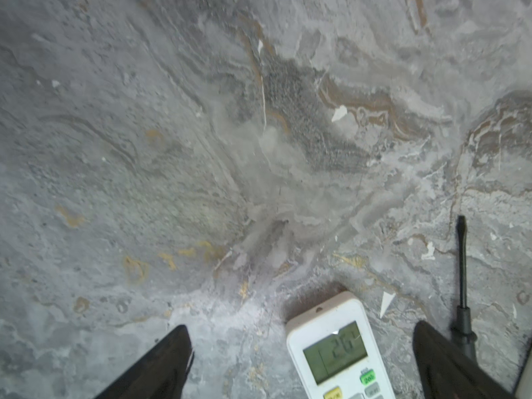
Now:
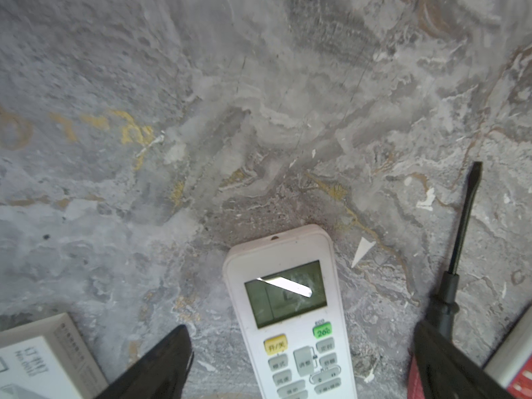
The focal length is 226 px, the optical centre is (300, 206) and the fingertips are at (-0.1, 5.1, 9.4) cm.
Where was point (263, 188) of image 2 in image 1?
[303, 271]
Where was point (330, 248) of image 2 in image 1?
[362, 309]
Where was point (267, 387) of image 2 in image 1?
out of view
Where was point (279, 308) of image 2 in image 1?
[331, 365]
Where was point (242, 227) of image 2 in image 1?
[291, 304]
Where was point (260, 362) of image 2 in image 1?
out of view
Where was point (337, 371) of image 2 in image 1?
out of view
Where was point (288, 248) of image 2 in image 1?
[331, 316]
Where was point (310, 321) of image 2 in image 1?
[356, 372]
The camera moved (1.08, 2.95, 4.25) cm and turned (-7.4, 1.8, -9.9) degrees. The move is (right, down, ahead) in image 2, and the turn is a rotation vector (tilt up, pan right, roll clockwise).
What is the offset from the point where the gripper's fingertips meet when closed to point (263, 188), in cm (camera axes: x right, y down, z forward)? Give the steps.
Match in image 1: (303, 271)
Lens distortion: small, but non-square pixels can throw off triangulation
Estimated depth: about 11.5 cm
Right of the camera = (x - centre x) * depth / focal length = (263 - 300) * 11.5 / 226 = -1.9 cm
Down from the camera = (y - centre y) * depth / focal length = (188 - 206) * 11.5 / 226 = -0.9 cm
From the fingertips = (right, down, depth) - fingertips = (-1.9, -0.9, 11.5) - (-0.1, 5.1, 9.4) = (-1.8, -6.0, 2.1) cm
Is that point where the fingertips would close? no
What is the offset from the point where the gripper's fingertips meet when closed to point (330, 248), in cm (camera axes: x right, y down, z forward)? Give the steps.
Match in image 1: (362, 309)
Lens distortion: small, but non-square pixels can throw off triangulation
Estimated depth: about 11.2 cm
Right of the camera: about 1.5 cm
Down from the camera: about 1.9 cm
From the fingertips = (right, down, depth) - fingertips = (1.5, 1.9, 11.2) - (-0.1, 5.1, 9.4) = (1.6, -3.2, 1.8) cm
Is that point where the fingertips would close? no
